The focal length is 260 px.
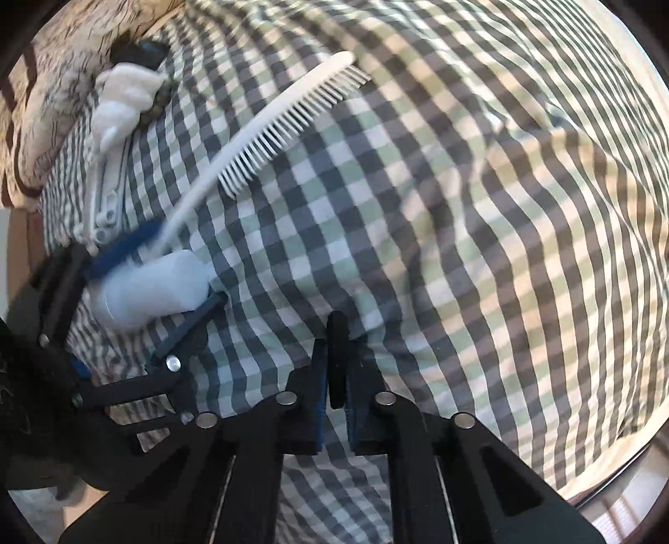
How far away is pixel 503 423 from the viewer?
10.3cm

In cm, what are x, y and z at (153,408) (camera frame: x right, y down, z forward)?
(-14.3, 10.1, 14.8)

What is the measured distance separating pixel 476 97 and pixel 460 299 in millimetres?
101

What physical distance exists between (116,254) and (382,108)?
0.532 feet

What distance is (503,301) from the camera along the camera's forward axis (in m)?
0.099

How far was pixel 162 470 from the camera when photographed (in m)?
0.042

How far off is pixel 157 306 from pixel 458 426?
14.7 cm

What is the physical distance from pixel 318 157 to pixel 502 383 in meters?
0.143

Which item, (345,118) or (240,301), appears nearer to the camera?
(345,118)

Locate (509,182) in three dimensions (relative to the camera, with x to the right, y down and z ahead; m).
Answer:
(0.080, -0.045, 0.092)

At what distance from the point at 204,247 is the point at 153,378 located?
75mm

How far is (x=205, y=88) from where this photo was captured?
0.390ft

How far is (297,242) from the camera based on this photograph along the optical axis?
11.7 centimetres

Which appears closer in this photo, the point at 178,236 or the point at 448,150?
the point at 448,150

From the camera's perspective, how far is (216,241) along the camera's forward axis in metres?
0.127

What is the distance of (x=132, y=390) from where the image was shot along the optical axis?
0.284ft

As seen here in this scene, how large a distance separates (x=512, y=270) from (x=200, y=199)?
0.164 m

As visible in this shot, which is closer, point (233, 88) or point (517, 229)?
point (517, 229)

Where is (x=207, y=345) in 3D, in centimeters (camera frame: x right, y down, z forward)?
(-7.3, 3.7, 13.3)

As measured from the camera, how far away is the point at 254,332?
126 mm

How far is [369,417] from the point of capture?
0.070 metres
